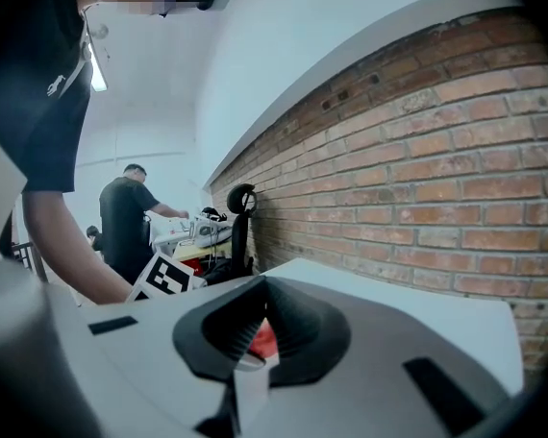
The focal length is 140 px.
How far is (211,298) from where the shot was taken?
0.246ft

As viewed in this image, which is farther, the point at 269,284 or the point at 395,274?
the point at 395,274

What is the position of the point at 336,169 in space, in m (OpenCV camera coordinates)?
(0.219, -0.169, 0.463)

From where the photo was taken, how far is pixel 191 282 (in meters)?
0.177

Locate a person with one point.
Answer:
(122, 221)

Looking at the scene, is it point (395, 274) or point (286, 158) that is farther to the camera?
point (286, 158)

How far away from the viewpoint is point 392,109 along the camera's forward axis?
265 millimetres

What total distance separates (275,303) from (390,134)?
468 mm

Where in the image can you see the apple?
[264,340]

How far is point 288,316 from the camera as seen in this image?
8.3 cm

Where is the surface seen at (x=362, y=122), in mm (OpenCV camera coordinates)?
(270, -287, 345)

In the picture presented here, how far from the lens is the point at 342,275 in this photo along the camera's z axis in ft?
1.619

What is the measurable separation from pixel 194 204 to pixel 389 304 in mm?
2486

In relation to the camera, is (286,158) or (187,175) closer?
(286,158)

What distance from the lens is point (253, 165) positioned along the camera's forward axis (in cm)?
94.1

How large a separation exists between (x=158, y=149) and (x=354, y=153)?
267.4 cm

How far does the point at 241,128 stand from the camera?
2.255ft

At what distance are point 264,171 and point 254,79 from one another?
49.8cm

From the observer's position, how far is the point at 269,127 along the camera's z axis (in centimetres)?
70.9
